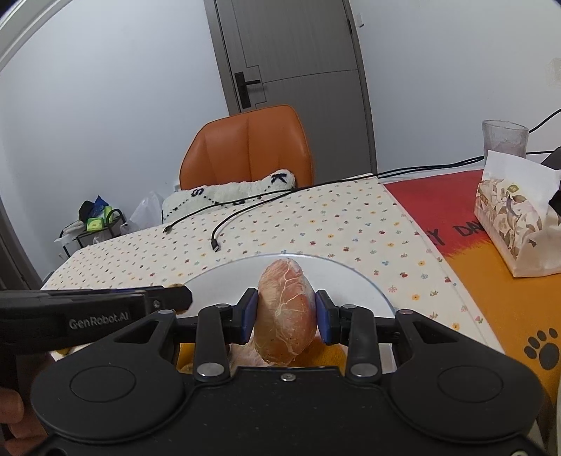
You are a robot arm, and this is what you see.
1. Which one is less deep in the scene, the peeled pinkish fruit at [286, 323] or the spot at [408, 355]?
the spot at [408, 355]
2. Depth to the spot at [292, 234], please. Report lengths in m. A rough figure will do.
0.35 m
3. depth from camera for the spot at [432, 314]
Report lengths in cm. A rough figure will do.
19 cm
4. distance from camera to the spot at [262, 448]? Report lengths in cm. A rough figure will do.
3 cm
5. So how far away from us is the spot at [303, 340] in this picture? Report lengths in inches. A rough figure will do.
5 in
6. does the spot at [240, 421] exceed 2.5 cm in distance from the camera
yes
